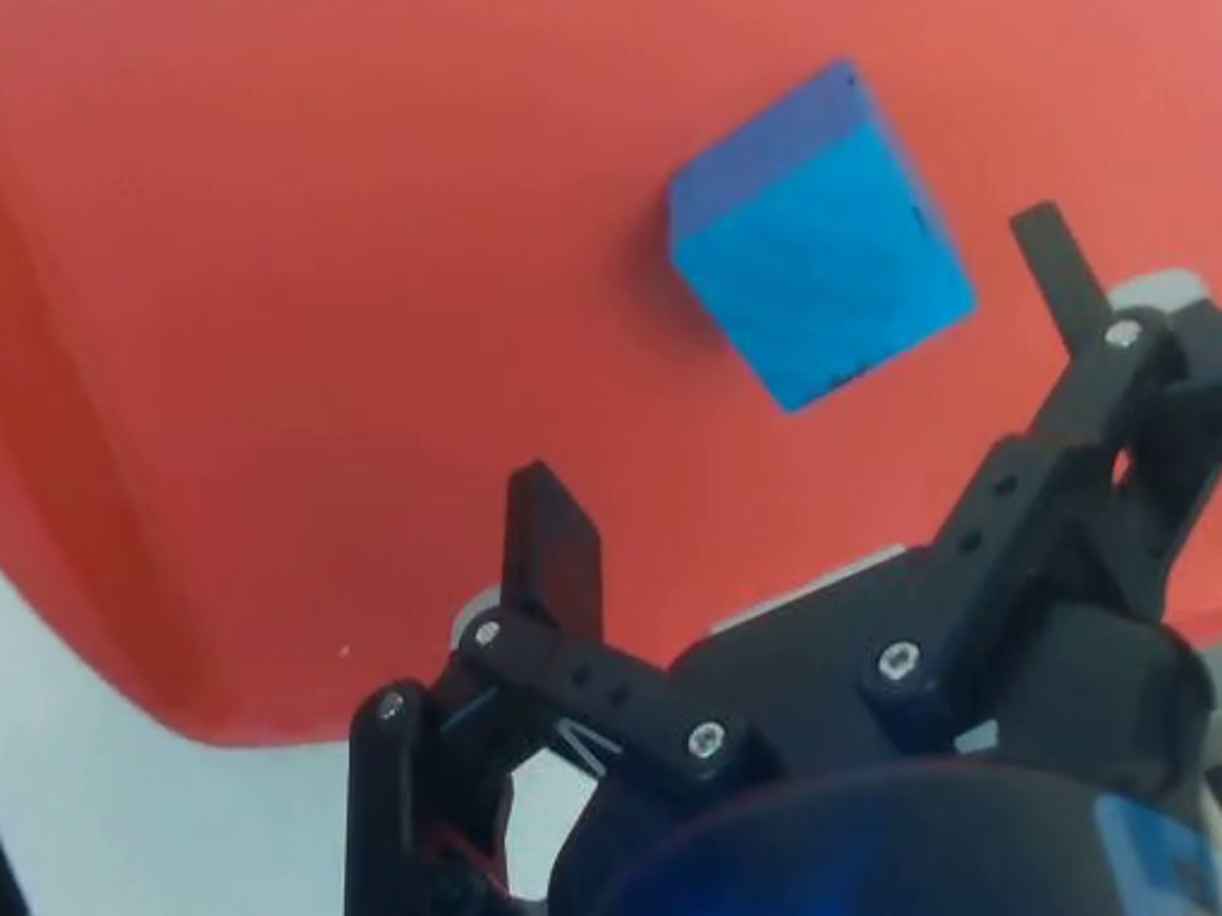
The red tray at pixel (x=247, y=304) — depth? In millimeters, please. 374 millimeters
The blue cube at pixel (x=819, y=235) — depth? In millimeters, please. 304 millimeters
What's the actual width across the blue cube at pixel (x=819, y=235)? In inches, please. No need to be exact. 2 inches
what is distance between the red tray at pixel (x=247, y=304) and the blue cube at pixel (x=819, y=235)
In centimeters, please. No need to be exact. 15 centimeters
